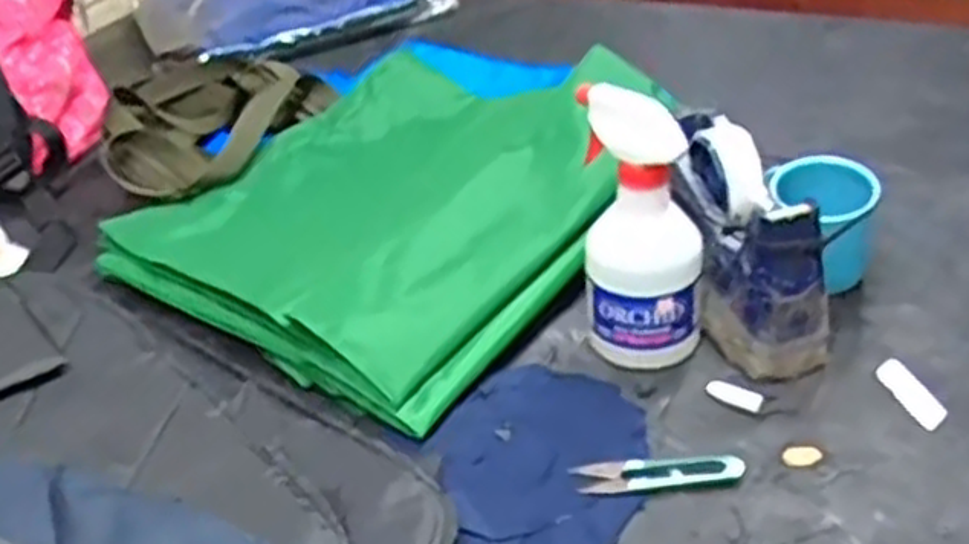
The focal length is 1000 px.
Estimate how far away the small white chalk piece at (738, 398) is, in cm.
65.3
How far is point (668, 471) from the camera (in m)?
0.601
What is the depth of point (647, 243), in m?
0.635
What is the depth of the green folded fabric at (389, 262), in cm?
83.0
